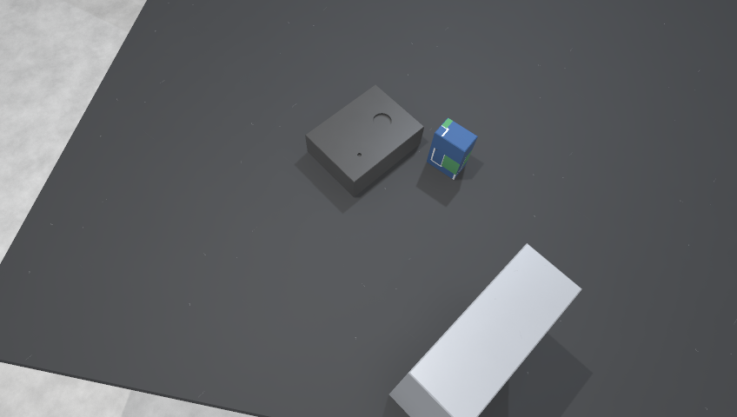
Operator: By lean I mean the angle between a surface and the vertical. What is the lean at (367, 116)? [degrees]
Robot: roughly 90 degrees
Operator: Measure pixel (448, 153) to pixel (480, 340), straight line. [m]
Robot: roughly 0.23 meters
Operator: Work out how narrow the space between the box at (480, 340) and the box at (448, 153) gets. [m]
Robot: roughly 0.13 meters
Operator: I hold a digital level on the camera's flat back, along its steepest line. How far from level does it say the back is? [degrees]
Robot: roughly 26 degrees
